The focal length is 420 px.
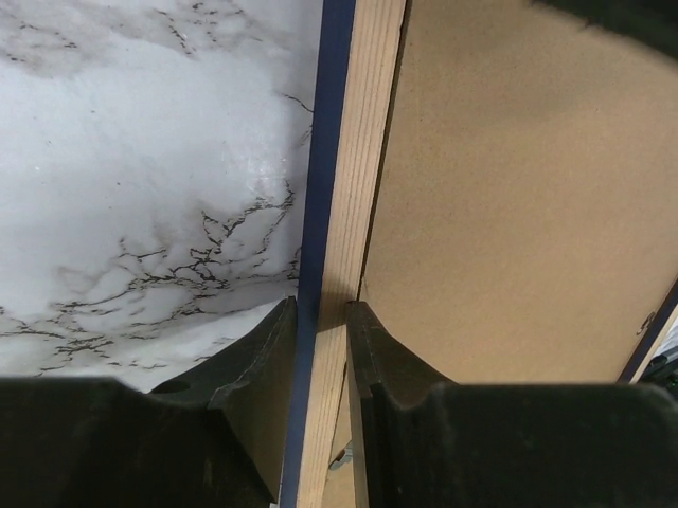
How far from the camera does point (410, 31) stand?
120 millimetres

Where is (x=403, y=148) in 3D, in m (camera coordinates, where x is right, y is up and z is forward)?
(0.020, 0.037, 0.138)

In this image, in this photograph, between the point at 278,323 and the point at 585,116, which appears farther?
the point at 585,116

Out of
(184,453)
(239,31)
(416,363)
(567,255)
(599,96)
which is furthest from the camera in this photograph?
(567,255)

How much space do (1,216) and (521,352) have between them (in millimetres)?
254

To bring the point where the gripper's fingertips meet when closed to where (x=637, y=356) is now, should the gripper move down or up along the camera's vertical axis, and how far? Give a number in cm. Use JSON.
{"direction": "down", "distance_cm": 6.6}

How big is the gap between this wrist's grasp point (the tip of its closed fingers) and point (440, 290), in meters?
0.059

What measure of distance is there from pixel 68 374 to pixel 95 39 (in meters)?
0.101

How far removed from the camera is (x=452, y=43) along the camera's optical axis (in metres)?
0.129

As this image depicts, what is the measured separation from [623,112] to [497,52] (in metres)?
0.089

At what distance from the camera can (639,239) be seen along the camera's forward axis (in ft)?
0.835

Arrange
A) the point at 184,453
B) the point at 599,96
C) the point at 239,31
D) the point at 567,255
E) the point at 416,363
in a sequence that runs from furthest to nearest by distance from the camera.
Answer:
the point at 567,255
the point at 599,96
the point at 239,31
the point at 416,363
the point at 184,453

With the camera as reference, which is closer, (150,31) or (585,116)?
(150,31)

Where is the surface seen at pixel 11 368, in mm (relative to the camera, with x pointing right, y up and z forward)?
(-100, -33, 124)

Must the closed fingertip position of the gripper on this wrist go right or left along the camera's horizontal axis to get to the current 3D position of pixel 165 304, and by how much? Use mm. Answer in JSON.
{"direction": "left", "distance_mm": 52}

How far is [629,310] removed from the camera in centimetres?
30.6

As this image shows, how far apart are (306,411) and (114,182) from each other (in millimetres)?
111

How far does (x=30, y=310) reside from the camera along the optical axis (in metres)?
0.119

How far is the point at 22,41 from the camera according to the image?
92 millimetres

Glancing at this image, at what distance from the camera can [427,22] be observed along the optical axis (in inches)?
4.81

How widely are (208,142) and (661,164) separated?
23.9 cm

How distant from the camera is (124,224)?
0.120 meters

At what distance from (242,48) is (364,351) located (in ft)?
0.286

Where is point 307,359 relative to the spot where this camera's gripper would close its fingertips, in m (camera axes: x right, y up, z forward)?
(-0.007, -0.019, 0.008)

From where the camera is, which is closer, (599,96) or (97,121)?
(97,121)

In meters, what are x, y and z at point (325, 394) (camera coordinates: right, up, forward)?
(-0.007, -0.055, 0.168)

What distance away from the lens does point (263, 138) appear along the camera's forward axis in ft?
0.417
